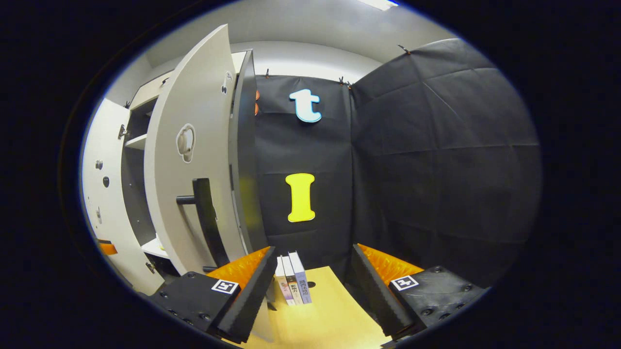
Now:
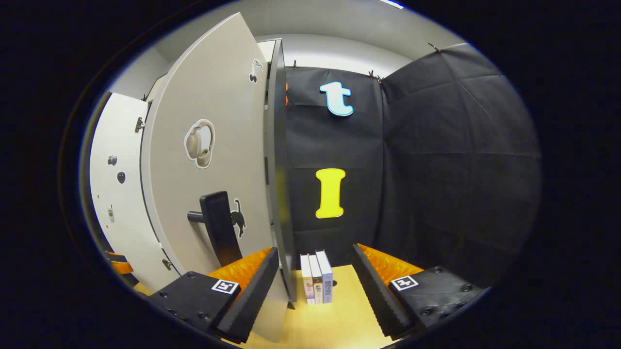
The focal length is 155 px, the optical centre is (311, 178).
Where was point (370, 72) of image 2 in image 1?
[340, 79]
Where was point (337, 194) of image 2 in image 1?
[307, 198]
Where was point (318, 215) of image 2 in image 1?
[290, 219]
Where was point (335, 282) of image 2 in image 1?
[312, 283]
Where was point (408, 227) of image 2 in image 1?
[381, 226]
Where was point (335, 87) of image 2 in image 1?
[304, 94]
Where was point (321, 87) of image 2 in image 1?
[290, 95]
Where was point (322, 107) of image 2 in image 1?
[291, 114]
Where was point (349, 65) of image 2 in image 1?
[320, 72]
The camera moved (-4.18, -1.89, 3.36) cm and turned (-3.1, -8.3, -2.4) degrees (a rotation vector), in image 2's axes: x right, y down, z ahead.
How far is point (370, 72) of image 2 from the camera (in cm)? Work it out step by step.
In image 1: (340, 79)
Lens distortion: too large to triangulate
Depth by eye ≈ 82.0 cm
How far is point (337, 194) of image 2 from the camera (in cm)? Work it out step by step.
In image 1: (307, 198)
Lens distortion: small
Corrected for the turn = (307, 198) rotated by (3.1, 8.3, 2.4) degrees = (329, 190)
Parallax in x = 329 - 337 = -8 px, too small to triangulate
Depth by eye ≈ 82.8 cm
